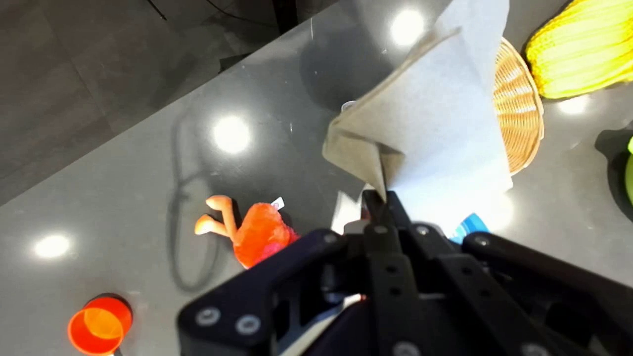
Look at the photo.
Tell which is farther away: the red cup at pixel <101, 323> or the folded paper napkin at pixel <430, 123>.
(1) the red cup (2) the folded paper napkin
1
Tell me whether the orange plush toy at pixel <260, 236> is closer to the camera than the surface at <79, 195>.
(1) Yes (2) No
1
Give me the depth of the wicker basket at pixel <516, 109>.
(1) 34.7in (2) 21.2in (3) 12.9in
2
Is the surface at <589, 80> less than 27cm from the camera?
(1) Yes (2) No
2
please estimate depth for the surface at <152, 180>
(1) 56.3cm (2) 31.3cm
1
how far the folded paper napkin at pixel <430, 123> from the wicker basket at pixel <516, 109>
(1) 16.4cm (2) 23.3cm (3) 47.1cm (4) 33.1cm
3
